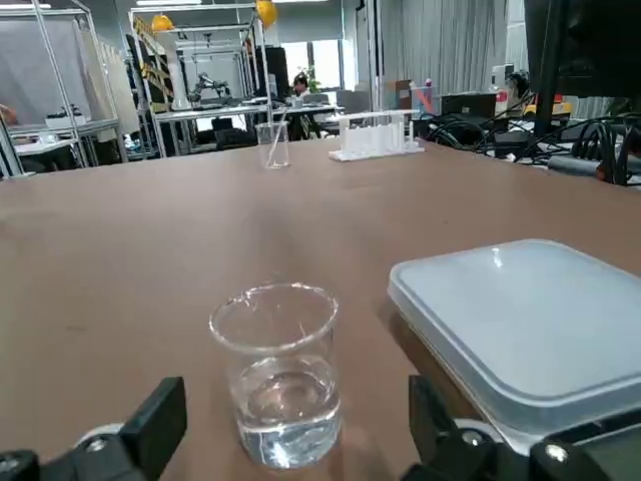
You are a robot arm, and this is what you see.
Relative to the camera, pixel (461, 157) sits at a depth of 846mm.
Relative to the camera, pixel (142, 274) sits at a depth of 401mm.
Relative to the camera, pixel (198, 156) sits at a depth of 1185mm.
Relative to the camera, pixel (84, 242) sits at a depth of 515mm.
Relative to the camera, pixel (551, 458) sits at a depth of 88mm.
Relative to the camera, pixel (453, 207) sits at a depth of 522mm.
